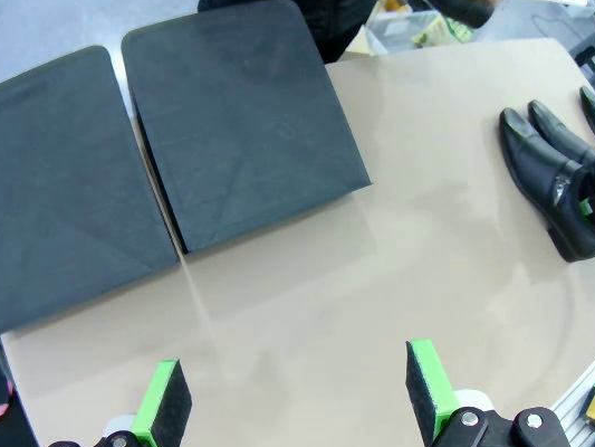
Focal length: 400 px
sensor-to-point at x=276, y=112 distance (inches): 16.7
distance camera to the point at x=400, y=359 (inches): 17.6
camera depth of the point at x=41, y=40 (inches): 61.5
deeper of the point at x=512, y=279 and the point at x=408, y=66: point at x=408, y=66
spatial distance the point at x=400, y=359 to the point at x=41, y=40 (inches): 81.1
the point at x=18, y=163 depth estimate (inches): 13.3
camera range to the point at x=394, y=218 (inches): 20.1
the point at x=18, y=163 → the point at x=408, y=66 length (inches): 22.4
